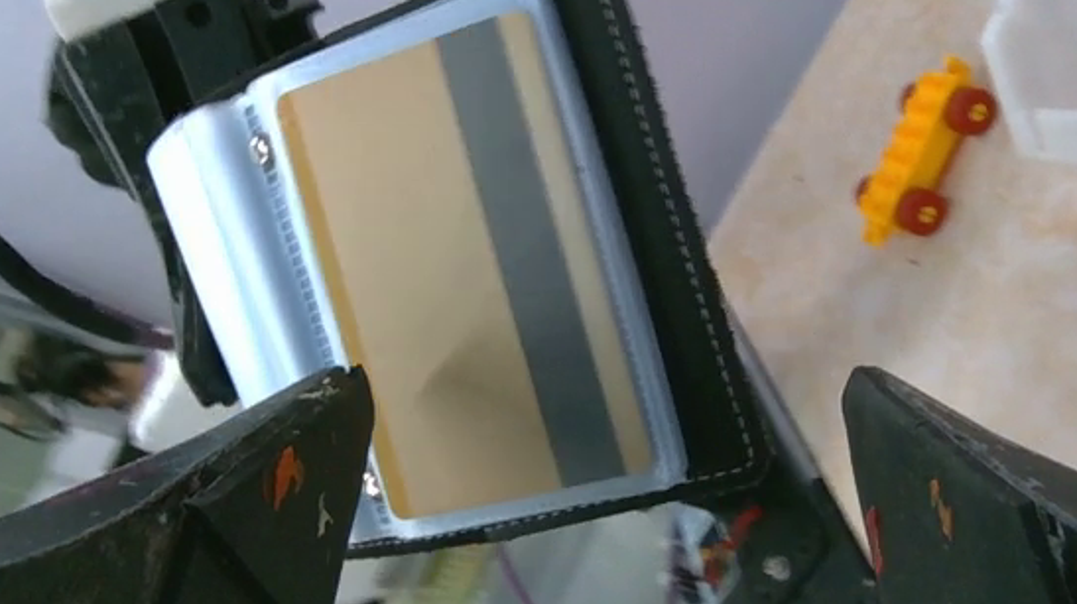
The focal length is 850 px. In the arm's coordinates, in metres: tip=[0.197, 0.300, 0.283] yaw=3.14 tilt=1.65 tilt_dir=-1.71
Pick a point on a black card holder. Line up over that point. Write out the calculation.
Black card holder: pixel (719, 416)
Going straight down, the gripper lands at: (617, 386)
Offset right in the image ≈ 0.005 m
Offset up in the image ≈ -0.003 m
Image right, in the arm's axes = (cos(yaw), sin(yaw)) = (cos(3.14), sin(3.14)) = (-1.000, 0.002)
Image up, in the arm's axes = (-sin(yaw), cos(yaw)) = (-0.002, -1.000)
Move = offset right · image right + offset up · image up = 0.005 · (-1.000, 0.002) + (-0.003) · (-0.002, -1.000) = (-0.005, 0.003) m
Goal = tip + move = (0.197, 0.300) + (-0.005, 0.003) = (0.192, 0.303) m
Length of the move = √((-0.005)² + 0.003²) = 0.006 m
Lined up before moving (within 0.02 m)? 0.006 < 0.02, so yes
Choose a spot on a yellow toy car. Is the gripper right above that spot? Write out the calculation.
Yellow toy car: pixel (946, 101)
Going straight down, the gripper lands at: (617, 386)
Offset right in the image ≈ -0.019 m, ignoring height (the point only appears right of the landing spot because of the viewpoint)
Offset up in the image ≈ 0.331 m
Image right, in the arm's axes = (cos(yaw), sin(yaw)) = (cos(3.14), sin(3.14)) = (-1.000, 0.002)
Image up, in the arm's axes = (-sin(yaw), cos(yaw)) = (-0.002, -1.000)
Move = offset right · image right + offset up · image up = -0.019 · (-1.000, 0.002) + 0.331 · (-0.002, -1.000) = (0.018, -0.331) m
Goal = tip + move = (0.197, 0.300) + (0.018, -0.331) = (0.215, -0.031) m
Length of the move = √(0.018² + (-0.331)²) = 0.331 m
Lined up (within 0.02 m)? 0.331 ≥ 0.02, so no
